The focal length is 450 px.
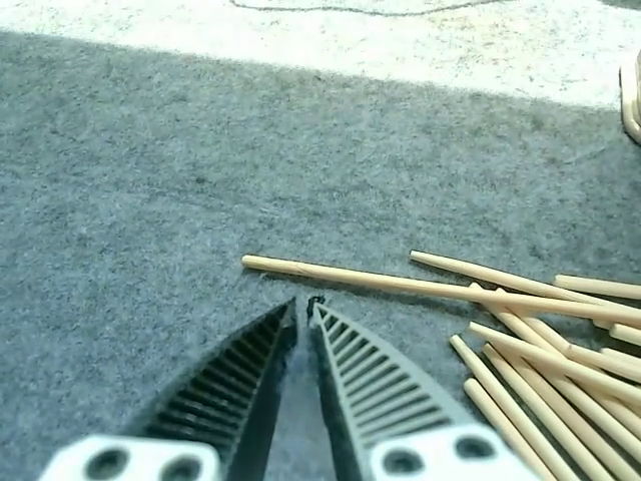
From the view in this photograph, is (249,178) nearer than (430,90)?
Yes

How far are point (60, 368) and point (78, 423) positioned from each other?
0.085ft

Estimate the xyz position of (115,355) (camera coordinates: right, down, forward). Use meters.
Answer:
(-0.086, 0.049, 0.192)

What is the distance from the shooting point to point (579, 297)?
17.8 centimetres

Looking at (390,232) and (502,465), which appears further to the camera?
(390,232)

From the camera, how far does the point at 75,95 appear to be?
10.88 inches

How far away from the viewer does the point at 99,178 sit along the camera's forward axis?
241 mm

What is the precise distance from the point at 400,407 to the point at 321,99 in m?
0.201

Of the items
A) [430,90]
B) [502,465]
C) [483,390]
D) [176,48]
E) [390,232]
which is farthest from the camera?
[176,48]

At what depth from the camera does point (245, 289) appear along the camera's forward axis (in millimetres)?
202

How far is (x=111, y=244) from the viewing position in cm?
22.0

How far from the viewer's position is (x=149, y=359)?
0.624 feet

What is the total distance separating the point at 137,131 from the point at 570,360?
239 mm

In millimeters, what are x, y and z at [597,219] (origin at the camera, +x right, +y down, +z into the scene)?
(124, -9, 202)

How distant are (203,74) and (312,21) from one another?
7.9cm

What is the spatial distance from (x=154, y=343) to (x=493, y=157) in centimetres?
18.0

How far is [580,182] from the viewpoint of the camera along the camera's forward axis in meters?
0.213

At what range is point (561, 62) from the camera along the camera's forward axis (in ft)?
0.832

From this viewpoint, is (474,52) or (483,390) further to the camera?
(474,52)

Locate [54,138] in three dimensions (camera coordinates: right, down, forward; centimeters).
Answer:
(-15.1, -5.8, 25.9)

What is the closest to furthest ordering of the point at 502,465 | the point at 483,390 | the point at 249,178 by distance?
the point at 502,465
the point at 483,390
the point at 249,178

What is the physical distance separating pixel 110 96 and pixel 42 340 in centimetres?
15.0

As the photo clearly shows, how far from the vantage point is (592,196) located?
20.9 cm
